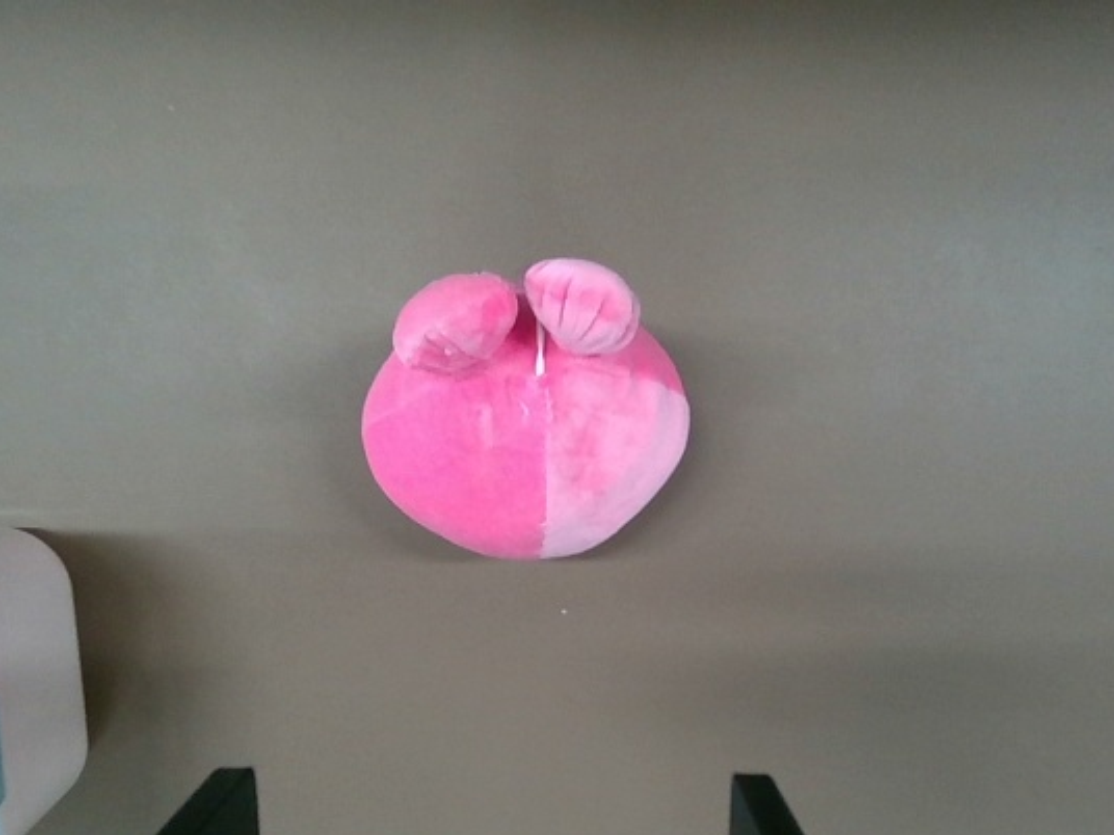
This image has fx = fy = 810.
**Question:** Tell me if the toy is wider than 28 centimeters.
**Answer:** no

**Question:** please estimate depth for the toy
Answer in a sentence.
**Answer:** I'd estimate 40.1 centimeters.

